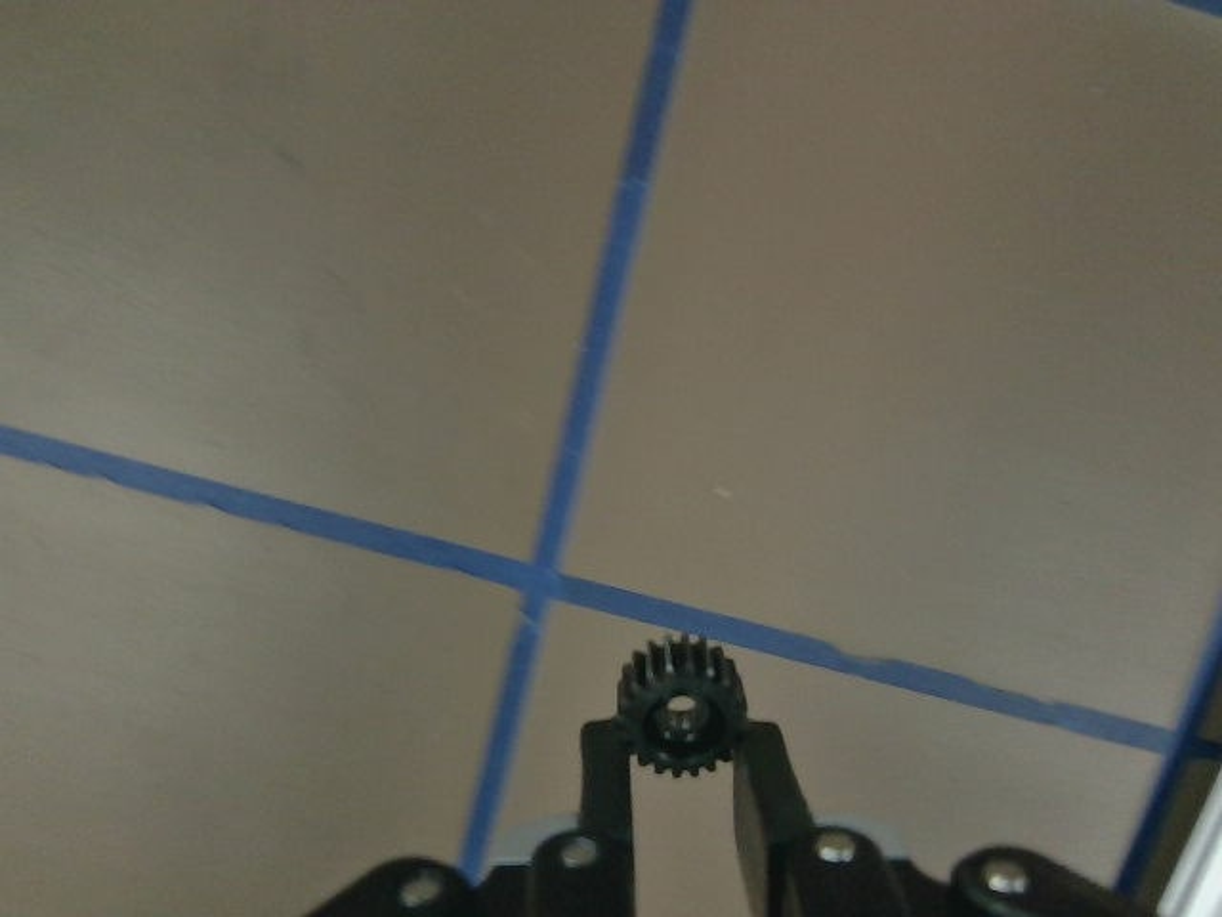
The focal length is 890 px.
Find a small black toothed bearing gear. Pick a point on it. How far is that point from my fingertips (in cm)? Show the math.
Where the fingertips would meet: at (680, 778), depth ≈ 16.0 cm
Small black toothed bearing gear: at (680, 717), depth ≈ 16.6 cm
Ahead = object depth − fingertip depth = 16.6 − 16.0 = 0.6 cm
Right of the fingertips ≈ 0.1 cm
Down from the fingertips ≈ -0.9 cm
Total distance = √(ahead² + right² + down²) = √(0.6² + 0.1² + (-0.9)²) = 1.1 cm
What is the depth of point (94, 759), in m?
0.323
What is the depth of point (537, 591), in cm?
31.1
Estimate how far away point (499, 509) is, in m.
0.306
